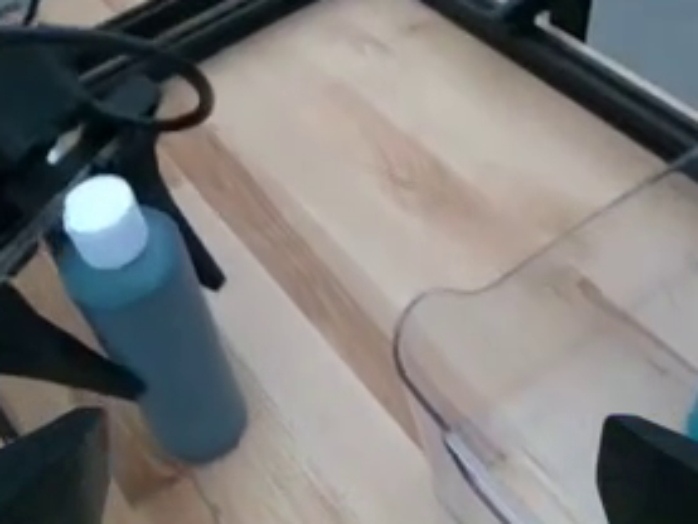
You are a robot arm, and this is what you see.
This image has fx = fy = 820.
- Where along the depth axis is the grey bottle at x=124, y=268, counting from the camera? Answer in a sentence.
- The z-distance from the camera to the grey bottle at x=124, y=268 is 30.5 centimetres.
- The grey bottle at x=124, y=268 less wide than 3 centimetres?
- No.
